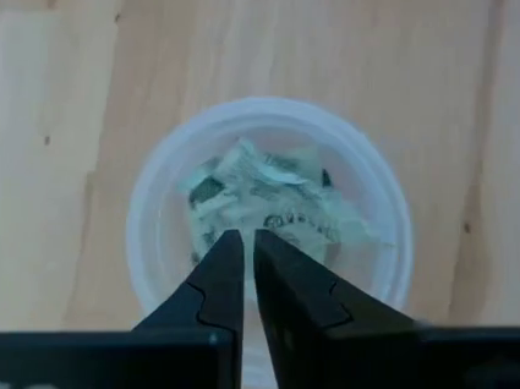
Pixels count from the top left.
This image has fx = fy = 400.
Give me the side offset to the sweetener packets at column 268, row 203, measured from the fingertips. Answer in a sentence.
The horizontal offset in the image from the tool tip to the sweetener packets at column 268, row 203 is 0.016 metres to the right.

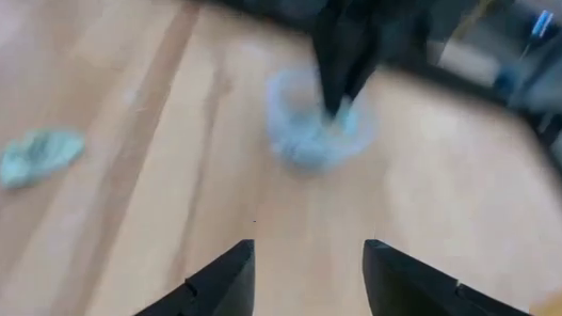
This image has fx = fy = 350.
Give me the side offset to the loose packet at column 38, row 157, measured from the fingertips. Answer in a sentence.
The horizontal offset in the image from the tool tip to the loose packet at column 38, row 157 is 0.172 metres to the left.

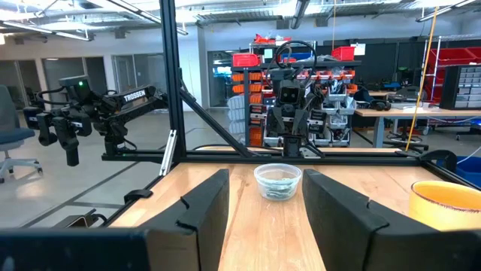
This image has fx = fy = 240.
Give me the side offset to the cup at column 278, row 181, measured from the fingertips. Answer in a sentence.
The horizontal offset in the image from the tool tip to the cup at column 278, row 181 is 0.063 metres to the right.

